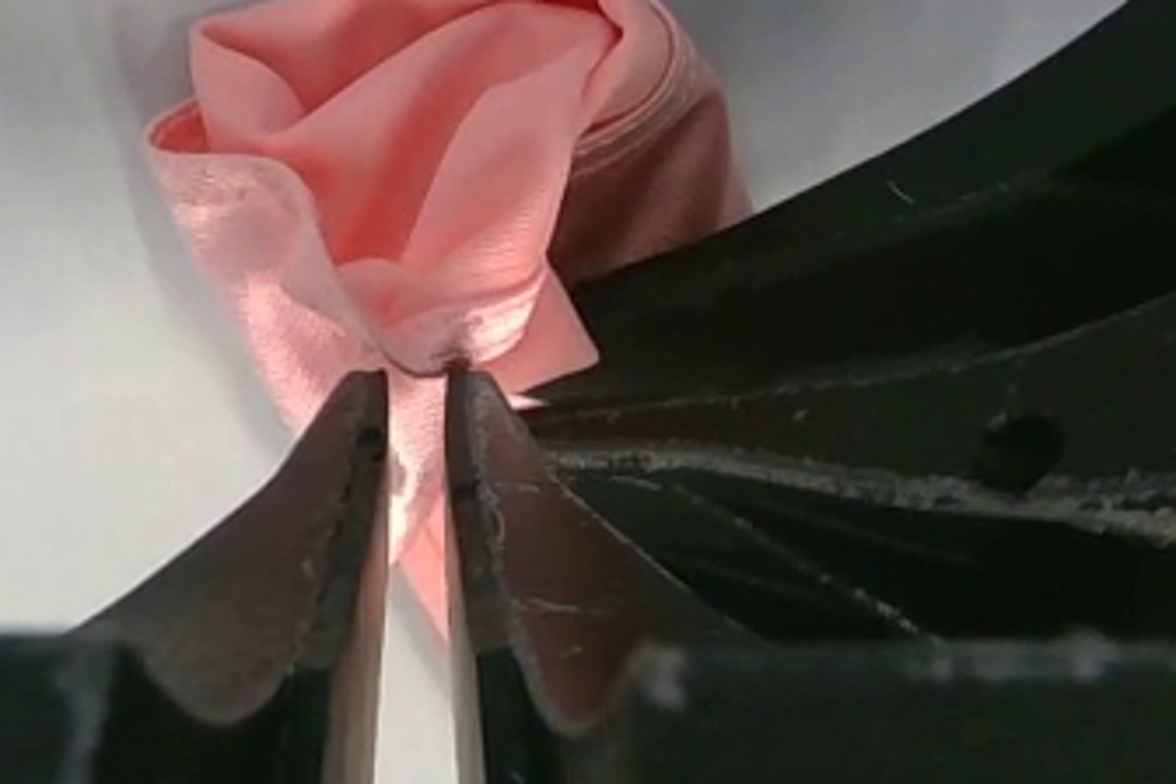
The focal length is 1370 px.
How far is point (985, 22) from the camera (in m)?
0.225
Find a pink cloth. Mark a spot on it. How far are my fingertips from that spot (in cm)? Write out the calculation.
Where the fingertips would meet: pixel (411, 401), depth ≈ 14.9 cm
Pink cloth: pixel (428, 138), depth ≈ 16.4 cm
Forward = object depth − fingertip depth = 16.4 − 14.9 = 1.5 cm
Right of the fingertips ≈ 0.2 cm
Down from the fingertips ≈ -3.0 cm
Straight-line distance = √(forward² + right² + down²) = √(1.5² + 0.2² + (-3.0)²) = 3.4 cm
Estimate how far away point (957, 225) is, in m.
0.151
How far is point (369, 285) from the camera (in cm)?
15.4
